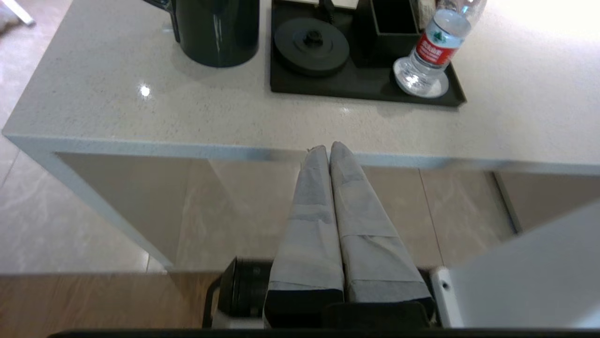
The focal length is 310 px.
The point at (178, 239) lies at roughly 124.9 cm from the camera.
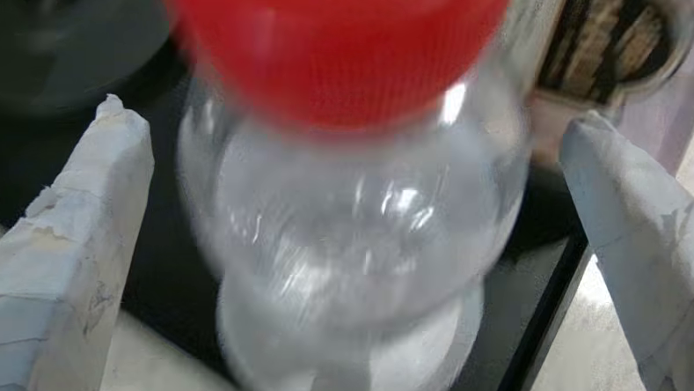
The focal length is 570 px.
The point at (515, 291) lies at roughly 22.0 cm from the camera.
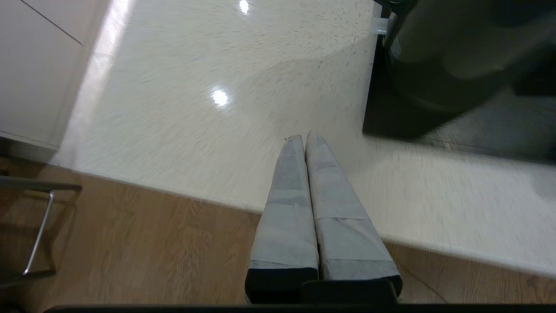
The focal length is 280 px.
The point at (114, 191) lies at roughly 133.7 cm from the camera.
